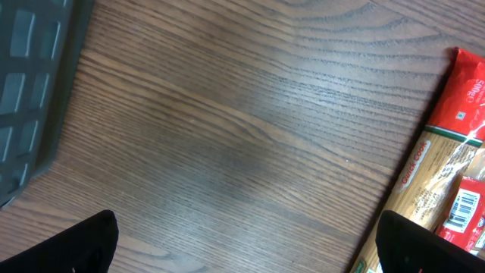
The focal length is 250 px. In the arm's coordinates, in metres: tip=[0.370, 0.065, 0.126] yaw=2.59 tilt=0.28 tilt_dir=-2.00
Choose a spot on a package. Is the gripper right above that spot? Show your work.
Package: at (450, 140)
Where the gripper would land: (247, 148)
Gap right in the picture ≈ 0.163 m
Gap up in the picture ≈ 0.015 m
Picture right, in the arm's axes = (cos(yaw), sin(yaw)) = (cos(2.59), sin(2.59)) = (-0.852, 0.524)
Picture up, in the arm's axes = (-sin(yaw), cos(yaw)) = (-0.524, -0.852)
Move = gap right × picture right + gap up × picture up = 0.163 × (-0.852, 0.524) + 0.015 × (-0.524, -0.852) = (-0.147, 0.073) m
Target = tip + move = (0.370, 0.065) + (-0.147, 0.073) = (0.223, 0.138) m
Length of the move = √((-0.147)² + 0.073²) = 0.164 m
Lined up (within 0.02 m)? 0.164 ≥ 0.02, so no
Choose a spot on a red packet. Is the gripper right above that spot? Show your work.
Red packet: at (460, 230)
Where the gripper would land: (247, 148)
Gap right in the picture ≈ 0.167 m
Gap up in the picture ≈ -0.051 m
Picture right, in the arm's axes = (cos(yaw), sin(yaw)) = (cos(2.59), sin(2.59)) = (-0.852, 0.524)
Picture up, in the arm's axes = (-sin(yaw), cos(yaw)) = (-0.524, -0.852)
Move = gap right × picture right + gap up × picture up = 0.167 × (-0.852, 0.524) + (-0.051) × (-0.524, -0.852) = (-0.116, 0.131) m
Target = tip + move = (0.370, 0.065) + (-0.116, 0.131) = (0.254, 0.196) m
Length of the move = √((-0.116)² + 0.131²) = 0.175 m
Lined up (within 0.02 m)? 0.175 ≥ 0.02, so no
